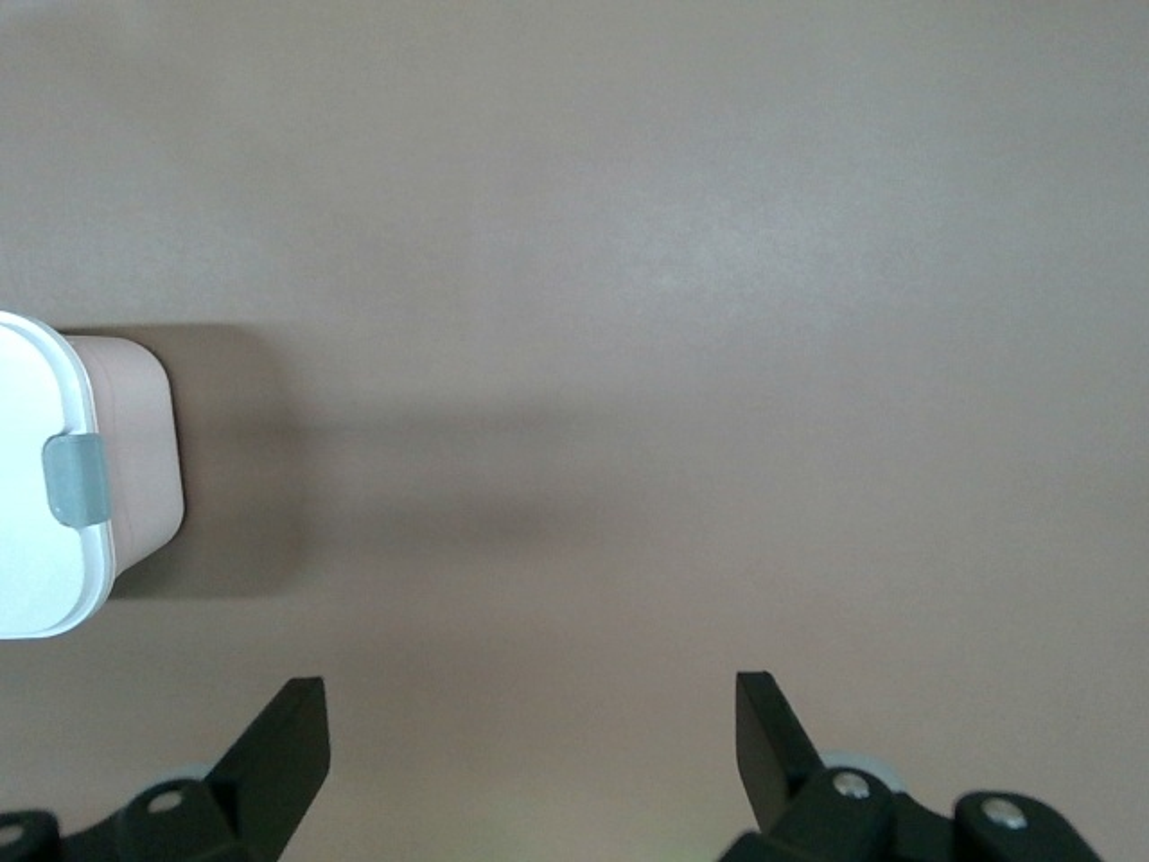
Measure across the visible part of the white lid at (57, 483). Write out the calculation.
Actual size: about 22.0 cm
Edge pixels: (57, 334), (57, 633)
Apparent size = 633 - 334 = 299 px
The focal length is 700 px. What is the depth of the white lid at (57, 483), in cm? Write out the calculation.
Depth = focal length * actual size / apparent size = 700 * 22.0 / 299 = 51.5 cm
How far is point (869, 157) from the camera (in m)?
0.556
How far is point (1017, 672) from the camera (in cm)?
61.9
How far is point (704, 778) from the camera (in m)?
0.657
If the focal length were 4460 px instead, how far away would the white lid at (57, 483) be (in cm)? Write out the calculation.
Depth = focal length * actual size / apparent size = 4460 * 22.0 / 299 = 328.2 cm
